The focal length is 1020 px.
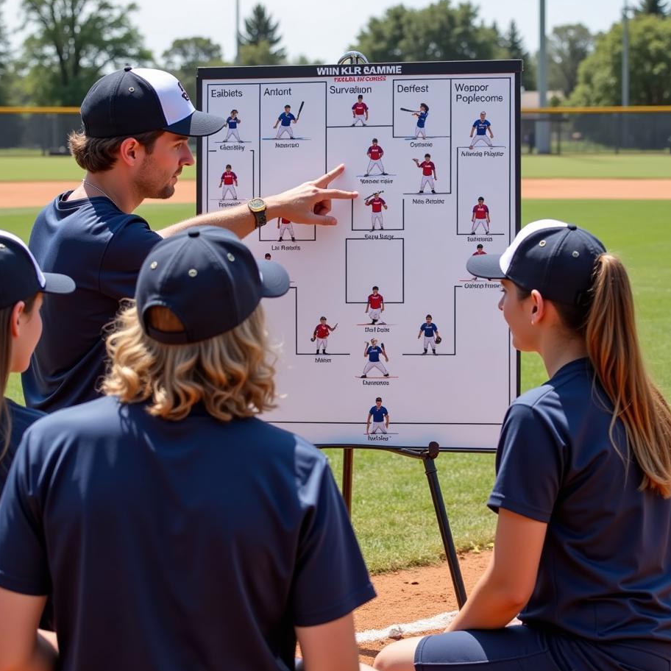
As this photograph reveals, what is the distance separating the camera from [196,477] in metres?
1.81

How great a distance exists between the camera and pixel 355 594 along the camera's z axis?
6.17ft

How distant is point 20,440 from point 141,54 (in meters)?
80.0

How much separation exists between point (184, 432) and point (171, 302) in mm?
238

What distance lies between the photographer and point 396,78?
13.2ft

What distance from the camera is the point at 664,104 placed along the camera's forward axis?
6517 cm

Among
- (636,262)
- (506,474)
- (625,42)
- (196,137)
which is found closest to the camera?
(506,474)

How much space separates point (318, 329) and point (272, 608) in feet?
7.63

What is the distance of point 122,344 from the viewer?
6.55 feet

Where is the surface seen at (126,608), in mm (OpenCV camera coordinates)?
(-376, 491, 1840)

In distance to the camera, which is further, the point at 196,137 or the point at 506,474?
the point at 196,137

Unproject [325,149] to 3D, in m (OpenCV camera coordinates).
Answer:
(-0.04, -0.74, 4.05)

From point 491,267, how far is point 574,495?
33.6 inches

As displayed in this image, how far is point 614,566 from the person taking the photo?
2440 millimetres

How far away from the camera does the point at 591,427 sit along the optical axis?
2.44 meters

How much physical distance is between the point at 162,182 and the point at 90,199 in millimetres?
294

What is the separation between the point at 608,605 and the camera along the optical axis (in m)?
2.45

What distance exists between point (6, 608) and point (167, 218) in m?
20.8

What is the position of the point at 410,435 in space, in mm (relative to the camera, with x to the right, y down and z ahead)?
(301, 404, 4109)

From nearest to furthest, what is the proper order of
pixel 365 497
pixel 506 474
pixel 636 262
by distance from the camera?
pixel 506 474, pixel 365 497, pixel 636 262

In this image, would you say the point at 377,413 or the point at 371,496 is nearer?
the point at 377,413

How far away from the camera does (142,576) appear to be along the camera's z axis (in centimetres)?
182

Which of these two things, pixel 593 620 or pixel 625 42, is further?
pixel 625 42
